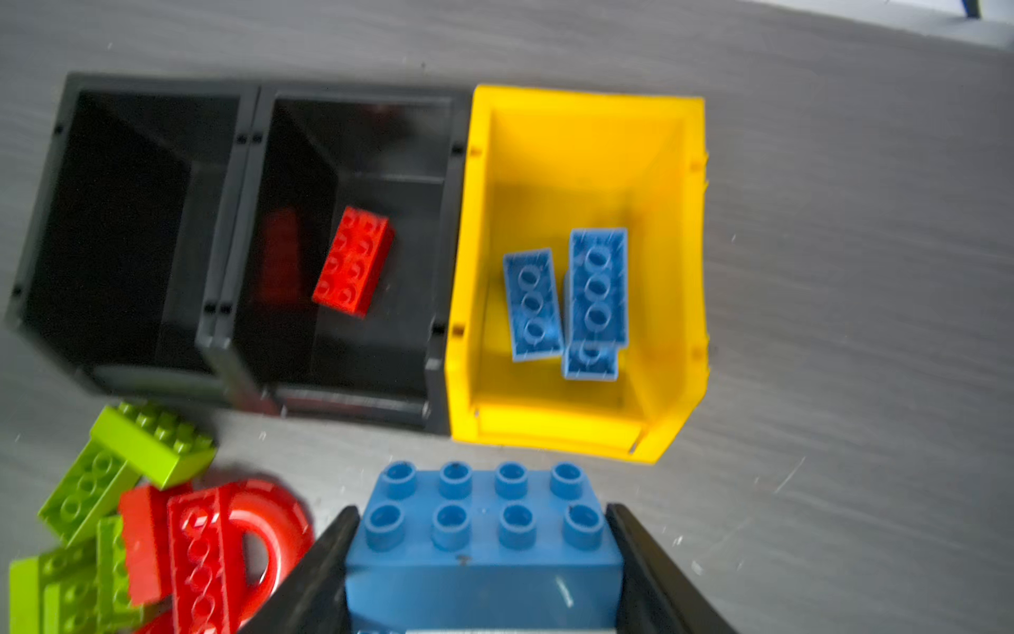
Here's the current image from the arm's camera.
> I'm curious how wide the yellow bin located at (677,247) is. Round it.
About 5 inches.
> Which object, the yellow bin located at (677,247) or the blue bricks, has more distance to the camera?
The blue bricks.
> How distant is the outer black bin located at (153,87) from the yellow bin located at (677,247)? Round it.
About 12 inches.
